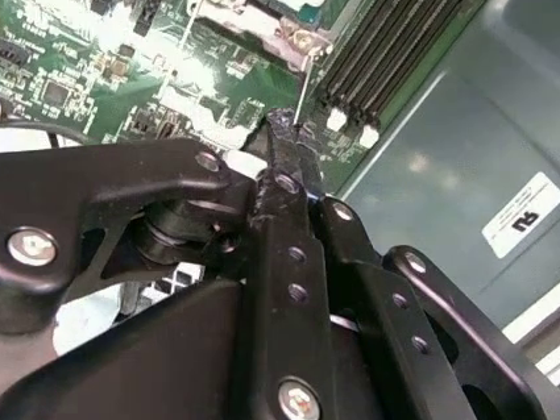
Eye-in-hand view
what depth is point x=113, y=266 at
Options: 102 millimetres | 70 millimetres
102 millimetres
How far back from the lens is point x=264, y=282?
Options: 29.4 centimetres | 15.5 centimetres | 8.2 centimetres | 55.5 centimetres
8.2 centimetres
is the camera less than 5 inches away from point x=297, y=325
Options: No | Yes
Yes
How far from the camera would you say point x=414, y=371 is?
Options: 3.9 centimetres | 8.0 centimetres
8.0 centimetres
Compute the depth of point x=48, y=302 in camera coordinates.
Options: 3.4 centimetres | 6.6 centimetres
6.6 centimetres
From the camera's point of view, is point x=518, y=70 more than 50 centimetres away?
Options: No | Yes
No
